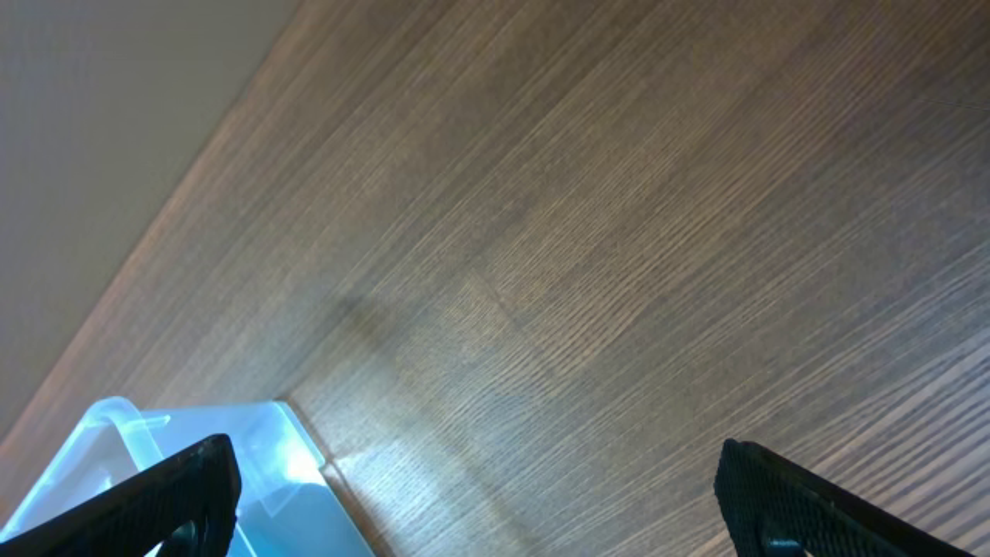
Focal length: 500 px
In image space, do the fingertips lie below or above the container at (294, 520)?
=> Above
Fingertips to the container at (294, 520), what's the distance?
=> Approximately 12.1 inches
